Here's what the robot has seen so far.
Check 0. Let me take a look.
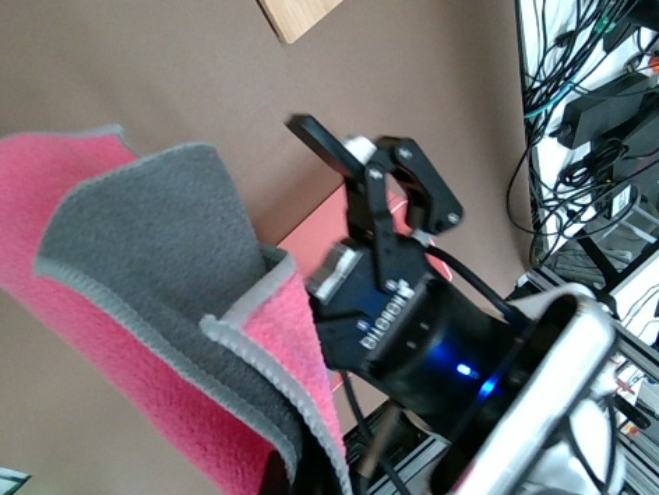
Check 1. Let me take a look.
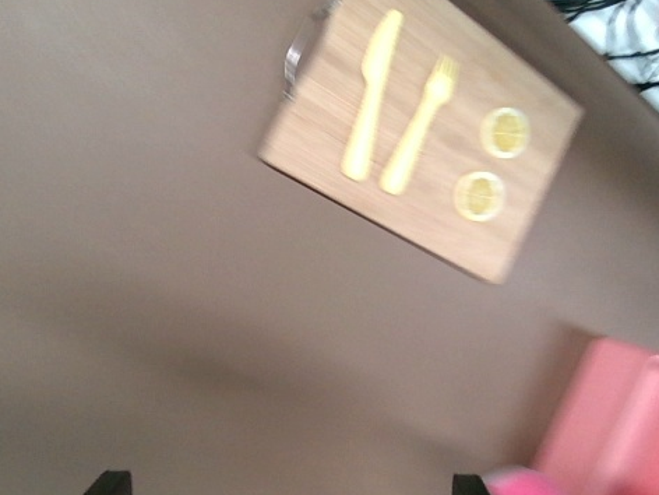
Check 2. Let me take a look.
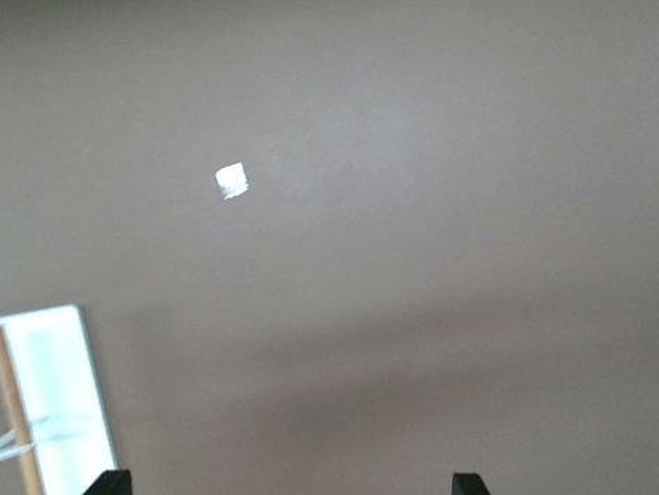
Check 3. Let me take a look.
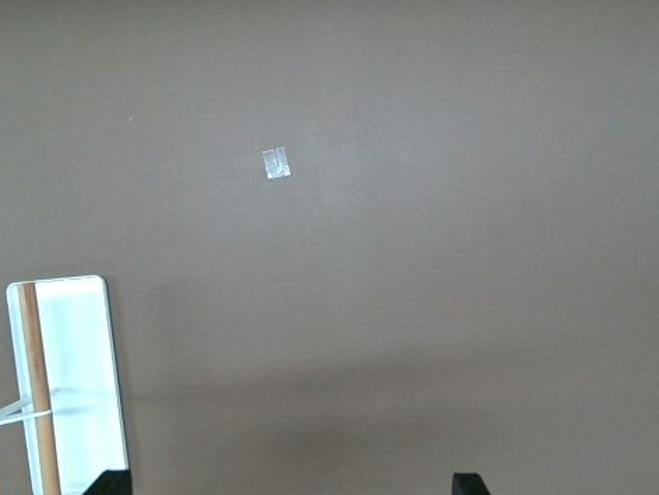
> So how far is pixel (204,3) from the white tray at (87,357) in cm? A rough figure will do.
I get 40 cm.
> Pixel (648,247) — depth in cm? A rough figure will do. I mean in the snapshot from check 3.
Estimated at 57 cm.
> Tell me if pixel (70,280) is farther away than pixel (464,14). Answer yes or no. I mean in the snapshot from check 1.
no
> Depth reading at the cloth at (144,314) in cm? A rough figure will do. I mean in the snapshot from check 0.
I'd estimate 14 cm.
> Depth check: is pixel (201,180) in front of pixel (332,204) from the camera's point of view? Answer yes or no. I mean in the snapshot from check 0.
yes
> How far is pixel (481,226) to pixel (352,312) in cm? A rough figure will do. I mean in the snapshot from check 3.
Around 16 cm.
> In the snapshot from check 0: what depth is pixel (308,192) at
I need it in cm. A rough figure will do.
The camera is 74 cm from pixel (308,192).
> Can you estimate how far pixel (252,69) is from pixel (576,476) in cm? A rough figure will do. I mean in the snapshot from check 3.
Best guess: 56 cm.
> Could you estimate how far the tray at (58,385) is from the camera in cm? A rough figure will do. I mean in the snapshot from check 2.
Around 59 cm.
